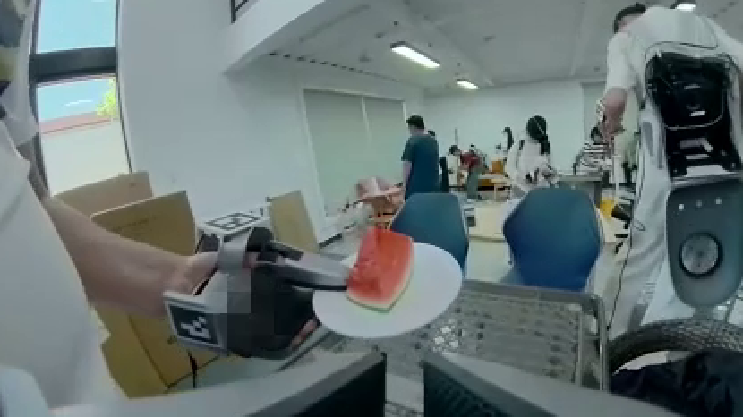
In this image, the depth of the watermelon at x=382, y=267 is roughly 25 cm.
The real-world width of the watermelon at x=382, y=267 is close to 6 cm.
Comparing how far the plate at x=409, y=299 and the table at x=525, y=323 are from the camera, the farther is the table.
